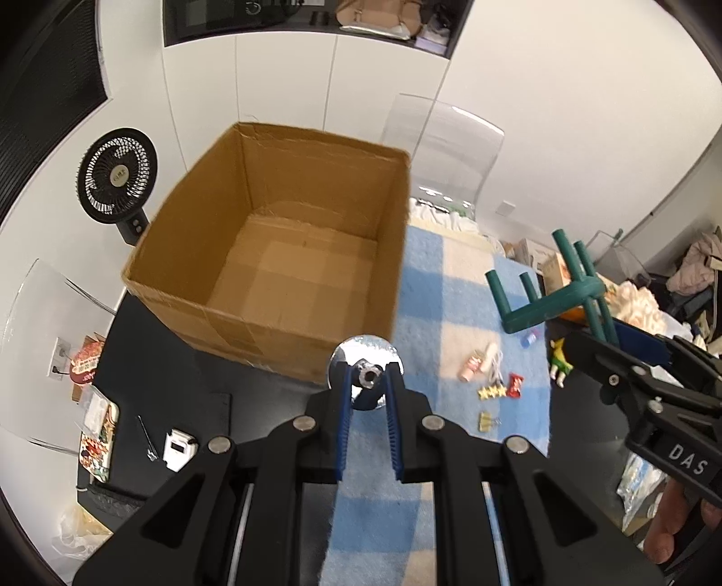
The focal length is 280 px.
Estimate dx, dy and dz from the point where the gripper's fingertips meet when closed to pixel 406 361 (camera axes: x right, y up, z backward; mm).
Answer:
(62, -64, -295)

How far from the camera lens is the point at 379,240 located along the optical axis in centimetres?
46.7

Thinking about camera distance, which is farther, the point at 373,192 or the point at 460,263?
the point at 460,263

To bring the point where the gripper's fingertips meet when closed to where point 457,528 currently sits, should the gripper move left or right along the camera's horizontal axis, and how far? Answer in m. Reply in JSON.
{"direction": "right", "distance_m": 0.018}

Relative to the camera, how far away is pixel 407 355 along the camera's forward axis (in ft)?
1.407

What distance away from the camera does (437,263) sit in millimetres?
525

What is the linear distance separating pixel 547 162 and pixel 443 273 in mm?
985

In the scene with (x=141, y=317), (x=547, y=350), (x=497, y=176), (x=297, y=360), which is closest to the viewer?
(x=297, y=360)

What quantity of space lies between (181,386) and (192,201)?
0.273 meters

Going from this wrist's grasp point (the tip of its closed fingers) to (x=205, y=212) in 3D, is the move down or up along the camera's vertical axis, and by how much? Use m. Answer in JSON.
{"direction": "up", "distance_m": 0.155}

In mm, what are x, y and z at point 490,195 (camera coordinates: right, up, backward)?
(607, 507, -1208)

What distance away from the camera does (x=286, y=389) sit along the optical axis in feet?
1.230

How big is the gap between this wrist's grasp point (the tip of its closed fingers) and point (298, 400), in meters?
0.284

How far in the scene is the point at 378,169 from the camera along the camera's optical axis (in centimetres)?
37.6

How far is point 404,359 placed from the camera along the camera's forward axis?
1.396 feet

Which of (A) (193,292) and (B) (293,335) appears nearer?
(B) (293,335)

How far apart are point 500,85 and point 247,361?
116.2cm

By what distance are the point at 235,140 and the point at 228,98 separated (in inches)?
36.97

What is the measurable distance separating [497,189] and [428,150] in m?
0.405

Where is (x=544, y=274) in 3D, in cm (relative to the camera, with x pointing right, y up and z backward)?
(43.3, 5.8, -57.8)

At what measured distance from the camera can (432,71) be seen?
739 mm

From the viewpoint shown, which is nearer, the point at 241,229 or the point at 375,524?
the point at 375,524

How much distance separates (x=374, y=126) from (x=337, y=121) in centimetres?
15.9

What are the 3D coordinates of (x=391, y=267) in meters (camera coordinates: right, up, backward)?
(0.025, 0.031, -0.286)

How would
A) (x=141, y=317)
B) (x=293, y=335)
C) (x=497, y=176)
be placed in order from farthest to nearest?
1. (x=497, y=176)
2. (x=141, y=317)
3. (x=293, y=335)

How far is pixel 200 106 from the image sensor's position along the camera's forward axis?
35.10 inches

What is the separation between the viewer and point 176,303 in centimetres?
19.6
